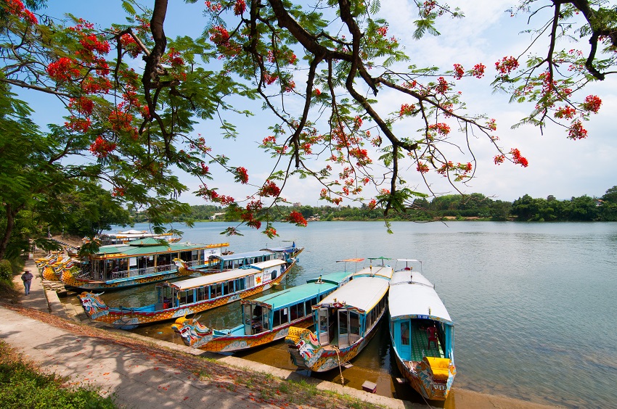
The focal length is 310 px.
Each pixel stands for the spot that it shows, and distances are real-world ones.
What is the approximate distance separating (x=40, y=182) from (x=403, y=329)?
33.1ft

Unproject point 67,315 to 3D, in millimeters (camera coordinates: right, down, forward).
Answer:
(-10049, 4623, 12945)

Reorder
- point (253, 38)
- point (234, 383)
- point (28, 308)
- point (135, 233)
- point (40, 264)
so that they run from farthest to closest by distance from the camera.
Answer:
1. point (135, 233)
2. point (40, 264)
3. point (28, 308)
4. point (234, 383)
5. point (253, 38)

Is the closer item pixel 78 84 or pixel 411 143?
pixel 411 143

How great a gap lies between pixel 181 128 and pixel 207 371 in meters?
5.25

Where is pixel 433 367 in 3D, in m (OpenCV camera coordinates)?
(3.08, 4.01, 7.64)

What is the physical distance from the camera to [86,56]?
5121 millimetres

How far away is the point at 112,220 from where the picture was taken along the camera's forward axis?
1662 inches

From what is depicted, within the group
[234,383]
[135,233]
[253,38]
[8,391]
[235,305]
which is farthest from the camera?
[135,233]

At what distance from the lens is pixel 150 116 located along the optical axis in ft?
16.2

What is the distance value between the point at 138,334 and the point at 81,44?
11.2 meters

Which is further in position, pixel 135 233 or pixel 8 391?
pixel 135 233

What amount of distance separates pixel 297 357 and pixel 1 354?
6365mm

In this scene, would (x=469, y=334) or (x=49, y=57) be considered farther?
(x=469, y=334)

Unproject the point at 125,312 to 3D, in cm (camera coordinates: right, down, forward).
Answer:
(-757, 447, 1286)

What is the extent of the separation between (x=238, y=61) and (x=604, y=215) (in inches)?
3390

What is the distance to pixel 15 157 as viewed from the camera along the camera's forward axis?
474 cm

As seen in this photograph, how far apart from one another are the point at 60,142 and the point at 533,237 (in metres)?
54.4

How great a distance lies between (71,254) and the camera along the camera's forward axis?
2089cm

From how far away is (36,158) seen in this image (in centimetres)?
576

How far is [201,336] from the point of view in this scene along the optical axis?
32.6ft

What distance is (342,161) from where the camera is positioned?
19.5ft

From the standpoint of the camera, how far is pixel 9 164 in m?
4.22
